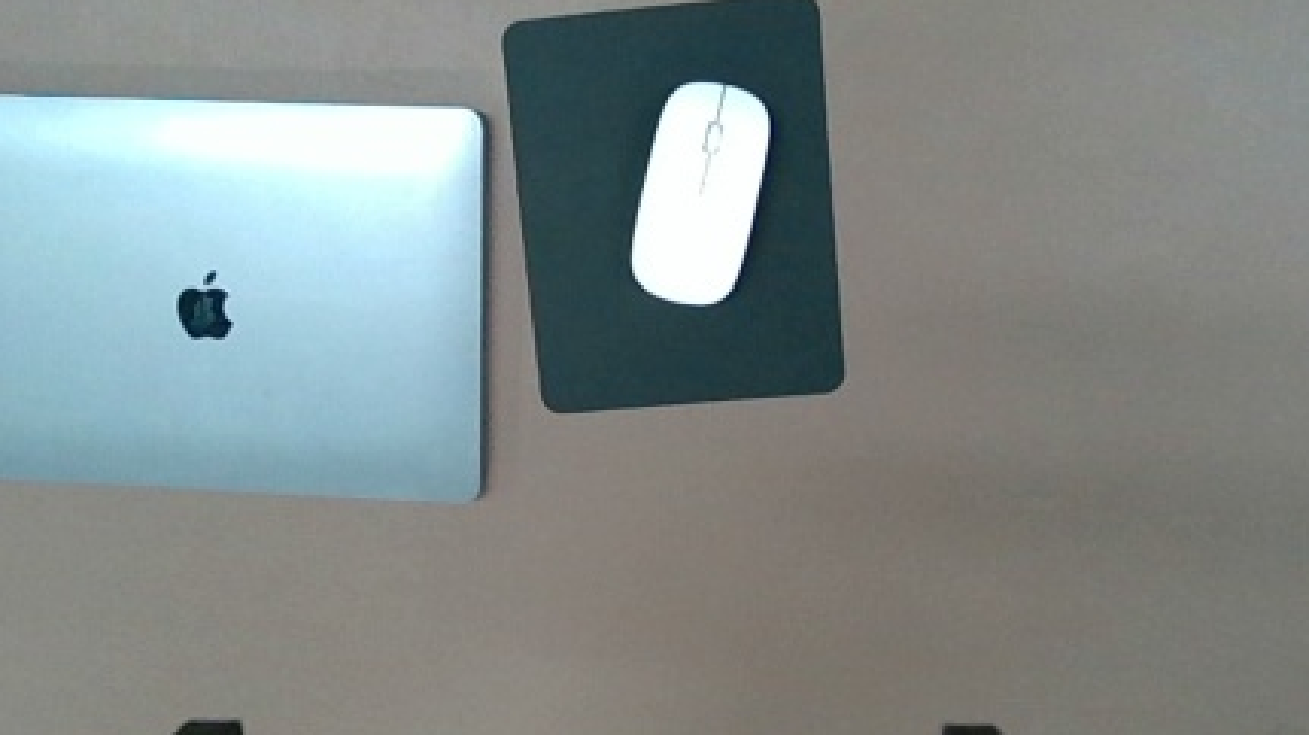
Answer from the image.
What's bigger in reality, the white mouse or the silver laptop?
The silver laptop.
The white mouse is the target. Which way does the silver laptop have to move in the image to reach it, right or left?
Right.
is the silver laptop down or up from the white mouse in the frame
Down.
